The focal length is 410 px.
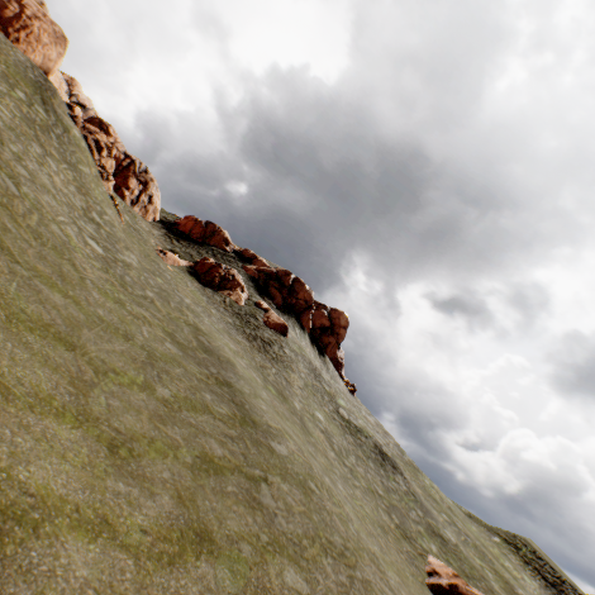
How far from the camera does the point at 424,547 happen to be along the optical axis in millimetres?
28172

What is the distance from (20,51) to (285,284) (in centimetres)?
3449

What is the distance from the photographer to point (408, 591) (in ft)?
61.1

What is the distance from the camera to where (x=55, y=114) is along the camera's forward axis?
3162cm

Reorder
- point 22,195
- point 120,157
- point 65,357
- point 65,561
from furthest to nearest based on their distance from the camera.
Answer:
point 120,157 → point 22,195 → point 65,357 → point 65,561

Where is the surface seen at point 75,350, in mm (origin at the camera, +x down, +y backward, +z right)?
(1565, -13503, -6873)

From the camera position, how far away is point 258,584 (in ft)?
37.0

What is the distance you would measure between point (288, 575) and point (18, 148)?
76.7ft

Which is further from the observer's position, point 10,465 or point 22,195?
point 22,195

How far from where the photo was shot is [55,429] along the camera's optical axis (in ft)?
32.9

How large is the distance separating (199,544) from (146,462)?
8.55 ft

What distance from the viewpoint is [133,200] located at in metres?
45.8

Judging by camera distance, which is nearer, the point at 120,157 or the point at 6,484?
the point at 6,484

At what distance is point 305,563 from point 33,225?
16.4 m

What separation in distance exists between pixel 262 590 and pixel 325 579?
133 inches

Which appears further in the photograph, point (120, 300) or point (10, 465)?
point (120, 300)

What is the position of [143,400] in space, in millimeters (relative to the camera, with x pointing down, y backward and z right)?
(3462, -14777, -5205)

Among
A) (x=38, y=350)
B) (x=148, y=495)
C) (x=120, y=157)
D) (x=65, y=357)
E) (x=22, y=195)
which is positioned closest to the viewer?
(x=148, y=495)

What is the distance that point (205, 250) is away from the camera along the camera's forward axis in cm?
5087

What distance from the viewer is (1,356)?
403 inches

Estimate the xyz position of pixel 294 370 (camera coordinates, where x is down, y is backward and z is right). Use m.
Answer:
(6.32, -36.85, -0.13)

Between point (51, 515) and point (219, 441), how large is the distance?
853 centimetres

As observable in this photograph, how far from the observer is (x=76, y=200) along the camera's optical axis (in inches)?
1036
